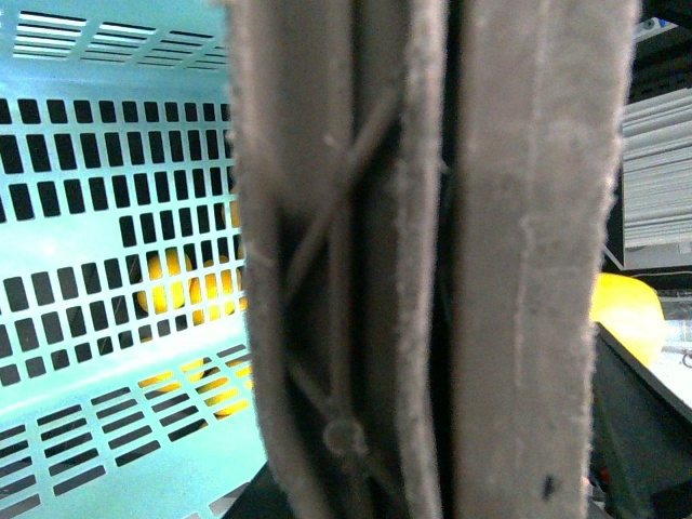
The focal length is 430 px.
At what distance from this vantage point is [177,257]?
29.8cm

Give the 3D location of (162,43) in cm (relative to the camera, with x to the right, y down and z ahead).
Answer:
(-8.5, -10.3, 19.9)

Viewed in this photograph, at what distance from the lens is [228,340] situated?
34.9 centimetres

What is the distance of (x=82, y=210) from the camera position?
25.7 centimetres

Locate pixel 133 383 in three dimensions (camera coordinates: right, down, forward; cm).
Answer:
(-15.2, 8.4, 30.6)

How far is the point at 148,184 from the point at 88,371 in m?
0.136

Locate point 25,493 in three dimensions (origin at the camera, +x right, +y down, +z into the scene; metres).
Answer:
(-0.168, 0.120, 0.225)

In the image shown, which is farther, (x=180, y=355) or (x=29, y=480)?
(x=180, y=355)

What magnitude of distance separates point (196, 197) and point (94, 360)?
134mm

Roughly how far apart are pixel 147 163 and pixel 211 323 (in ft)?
0.427

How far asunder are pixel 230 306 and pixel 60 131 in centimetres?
16.9

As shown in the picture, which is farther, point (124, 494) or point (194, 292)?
point (194, 292)

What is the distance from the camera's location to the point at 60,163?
0.242 meters

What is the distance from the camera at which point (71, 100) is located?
0.234m

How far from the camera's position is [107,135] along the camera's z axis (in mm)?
250

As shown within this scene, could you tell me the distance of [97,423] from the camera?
0.268 m

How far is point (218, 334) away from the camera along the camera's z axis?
0.347 m

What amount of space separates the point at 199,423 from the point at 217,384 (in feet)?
0.116

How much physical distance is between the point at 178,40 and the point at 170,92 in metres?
0.073

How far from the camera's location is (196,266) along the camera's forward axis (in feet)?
1.028

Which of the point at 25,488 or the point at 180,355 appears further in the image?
the point at 180,355
